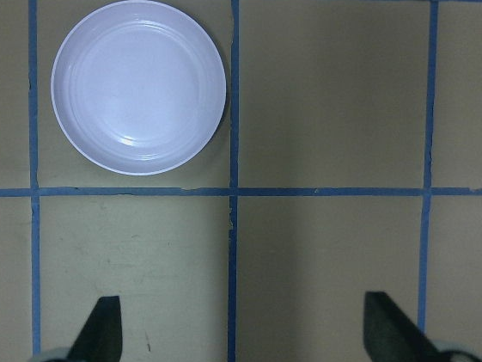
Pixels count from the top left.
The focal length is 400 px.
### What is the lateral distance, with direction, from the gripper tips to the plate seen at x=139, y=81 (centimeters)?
9.9 cm left

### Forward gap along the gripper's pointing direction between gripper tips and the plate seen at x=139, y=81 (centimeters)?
33.2 cm

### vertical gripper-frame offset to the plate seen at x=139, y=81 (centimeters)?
11.5 cm up

